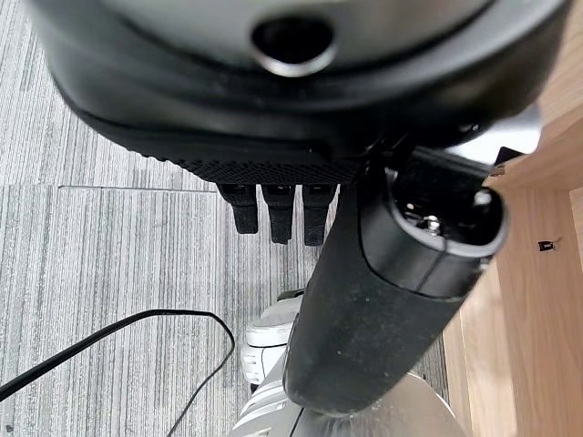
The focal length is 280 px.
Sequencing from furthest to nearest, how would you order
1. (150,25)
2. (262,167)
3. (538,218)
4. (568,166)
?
(538,218)
(568,166)
(262,167)
(150,25)

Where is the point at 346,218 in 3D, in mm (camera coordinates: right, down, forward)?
(10, -2, 65)

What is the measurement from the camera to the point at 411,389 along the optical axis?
0.370ft

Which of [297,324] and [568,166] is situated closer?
[297,324]

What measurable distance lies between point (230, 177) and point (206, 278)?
0.552 meters

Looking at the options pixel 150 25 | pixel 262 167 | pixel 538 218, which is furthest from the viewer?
pixel 538 218

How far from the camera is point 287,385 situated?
89 millimetres

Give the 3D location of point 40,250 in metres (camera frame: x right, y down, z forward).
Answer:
(-0.530, 0.045, 0.553)

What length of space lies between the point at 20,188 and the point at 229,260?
45.8cm

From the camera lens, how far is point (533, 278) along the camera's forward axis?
2.062 ft

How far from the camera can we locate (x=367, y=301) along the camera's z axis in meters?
0.060

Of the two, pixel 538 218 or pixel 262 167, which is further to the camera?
pixel 538 218

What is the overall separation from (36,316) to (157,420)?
12.11 inches

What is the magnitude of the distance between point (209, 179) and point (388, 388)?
7.9cm

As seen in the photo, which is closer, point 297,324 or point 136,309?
point 297,324

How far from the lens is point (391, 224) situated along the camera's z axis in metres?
0.054

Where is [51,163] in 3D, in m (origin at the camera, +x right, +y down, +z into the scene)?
(-0.543, -0.140, 0.592)

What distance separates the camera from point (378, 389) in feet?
0.244

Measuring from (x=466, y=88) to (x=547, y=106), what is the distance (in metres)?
0.474

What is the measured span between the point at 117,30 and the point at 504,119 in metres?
0.072

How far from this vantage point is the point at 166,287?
0.576 metres

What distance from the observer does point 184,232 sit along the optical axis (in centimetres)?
60.0

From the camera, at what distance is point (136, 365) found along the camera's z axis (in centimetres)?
54.6
